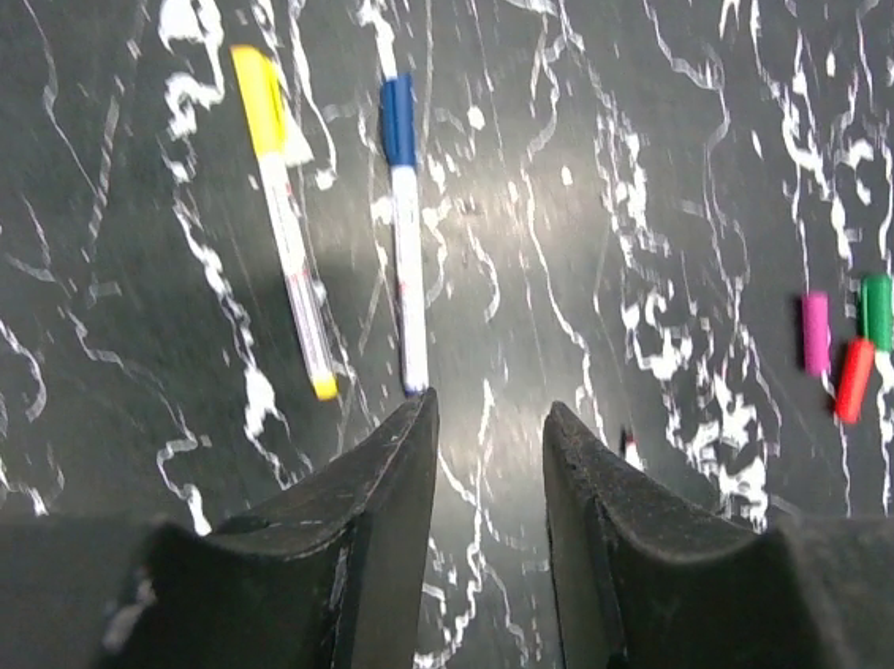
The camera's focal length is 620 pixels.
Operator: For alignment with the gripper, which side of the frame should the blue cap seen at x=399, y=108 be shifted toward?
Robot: right
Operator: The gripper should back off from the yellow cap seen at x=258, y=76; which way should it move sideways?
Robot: right
